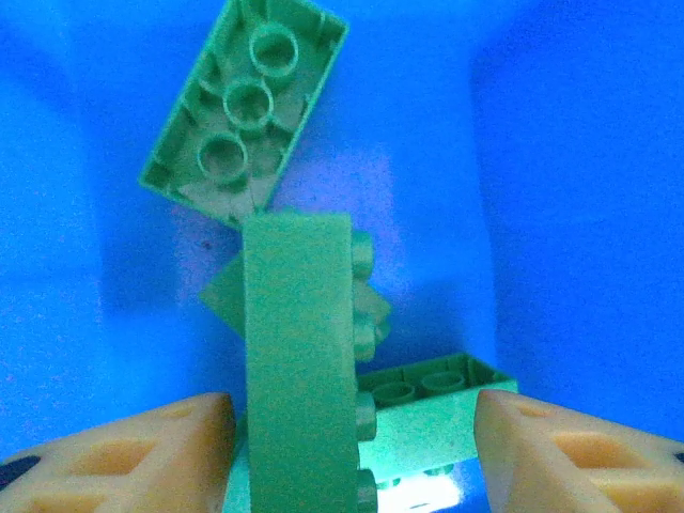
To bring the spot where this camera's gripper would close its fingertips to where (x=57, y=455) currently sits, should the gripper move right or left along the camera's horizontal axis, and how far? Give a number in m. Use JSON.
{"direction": "left", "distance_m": 0.046}

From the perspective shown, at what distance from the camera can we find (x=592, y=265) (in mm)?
99

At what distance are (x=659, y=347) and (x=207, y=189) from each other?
0.116m

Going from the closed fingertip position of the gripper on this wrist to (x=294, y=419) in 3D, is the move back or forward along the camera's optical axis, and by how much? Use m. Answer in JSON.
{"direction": "back", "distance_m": 0.023}

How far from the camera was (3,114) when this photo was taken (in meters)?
0.089

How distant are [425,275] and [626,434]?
0.260 feet

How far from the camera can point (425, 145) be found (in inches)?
5.50

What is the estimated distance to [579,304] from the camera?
0.105 m

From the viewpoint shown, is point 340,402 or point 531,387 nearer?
point 340,402

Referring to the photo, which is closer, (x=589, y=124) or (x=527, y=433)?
(x=527, y=433)

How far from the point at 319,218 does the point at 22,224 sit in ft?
0.225

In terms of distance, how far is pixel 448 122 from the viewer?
0.141 m

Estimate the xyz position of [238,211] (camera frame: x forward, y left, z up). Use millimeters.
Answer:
(122, 31, 13)

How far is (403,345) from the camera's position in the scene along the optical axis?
0.462 feet

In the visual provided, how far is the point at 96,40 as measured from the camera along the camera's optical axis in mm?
120

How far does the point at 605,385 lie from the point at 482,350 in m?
0.049

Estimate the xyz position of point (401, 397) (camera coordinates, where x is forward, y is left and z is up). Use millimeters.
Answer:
(121, -16, -41)

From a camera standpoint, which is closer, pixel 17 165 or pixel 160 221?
pixel 17 165

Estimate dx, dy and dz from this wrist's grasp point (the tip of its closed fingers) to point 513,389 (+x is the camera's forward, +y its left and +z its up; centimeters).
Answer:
(2.1, -4.4, -0.1)

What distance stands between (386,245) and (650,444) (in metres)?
0.088

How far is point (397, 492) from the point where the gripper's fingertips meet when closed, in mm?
48

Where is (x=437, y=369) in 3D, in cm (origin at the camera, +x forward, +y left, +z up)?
(13.2, -2.8, -3.5)

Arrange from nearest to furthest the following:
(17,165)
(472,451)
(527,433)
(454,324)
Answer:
(527,433)
(17,165)
(472,451)
(454,324)

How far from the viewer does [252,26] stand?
119 millimetres

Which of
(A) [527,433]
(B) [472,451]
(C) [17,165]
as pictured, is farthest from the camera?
(B) [472,451]

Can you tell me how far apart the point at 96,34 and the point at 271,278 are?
0.103m

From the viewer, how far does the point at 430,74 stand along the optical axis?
5.46 inches
